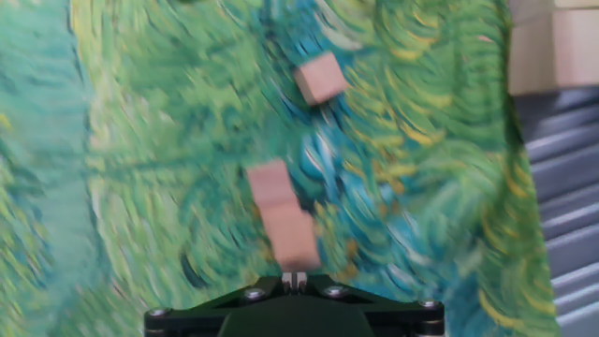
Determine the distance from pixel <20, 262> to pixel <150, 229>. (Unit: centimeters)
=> Approximately 9.7 centimeters
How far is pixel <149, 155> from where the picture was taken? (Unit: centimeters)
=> Approximately 33.5 centimeters
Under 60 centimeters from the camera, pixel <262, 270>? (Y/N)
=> Y
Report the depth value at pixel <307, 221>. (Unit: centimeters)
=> Approximately 33.0 centimeters
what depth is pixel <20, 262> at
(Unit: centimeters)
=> Approximately 32.3 centimeters
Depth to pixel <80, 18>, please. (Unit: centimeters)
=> Approximately 31.9 centimeters
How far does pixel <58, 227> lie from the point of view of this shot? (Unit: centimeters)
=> Approximately 32.6 centimeters
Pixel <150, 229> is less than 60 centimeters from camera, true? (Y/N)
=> Y
